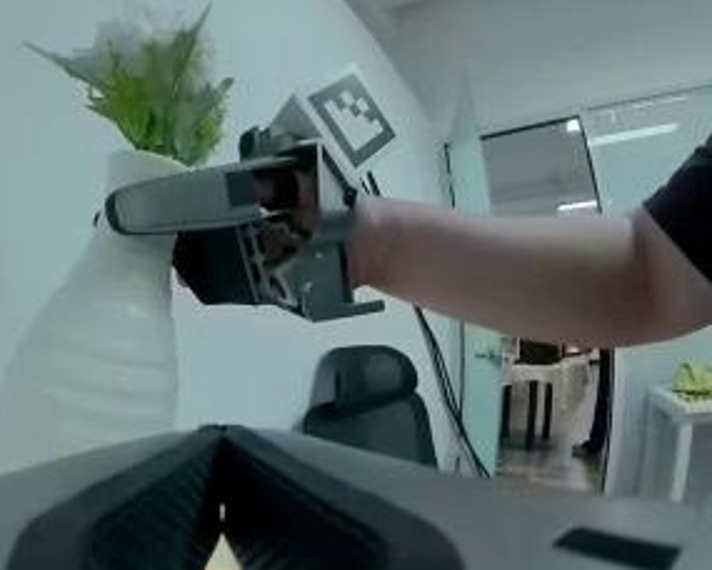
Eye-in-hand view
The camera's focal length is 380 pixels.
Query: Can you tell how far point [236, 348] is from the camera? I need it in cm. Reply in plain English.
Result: Measured from the camera, point [236, 348] is 76.1 cm away.
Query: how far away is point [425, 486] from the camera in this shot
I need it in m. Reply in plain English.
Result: Along the camera's viewing axis, point [425, 486] is 0.084 m out.
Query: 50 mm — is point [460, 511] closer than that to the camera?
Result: no
